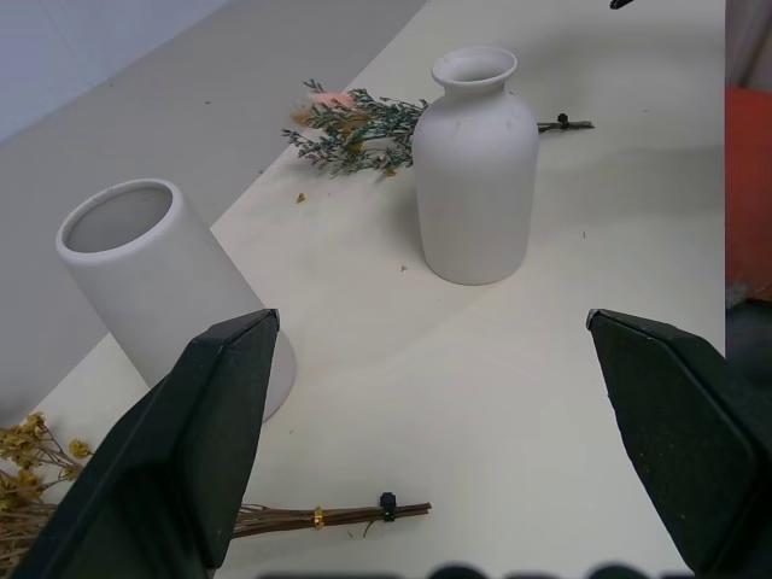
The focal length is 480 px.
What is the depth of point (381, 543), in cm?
22.6
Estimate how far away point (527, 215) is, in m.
0.297
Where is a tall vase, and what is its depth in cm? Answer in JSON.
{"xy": [475, 138], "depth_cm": 25.0}
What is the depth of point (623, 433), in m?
0.092
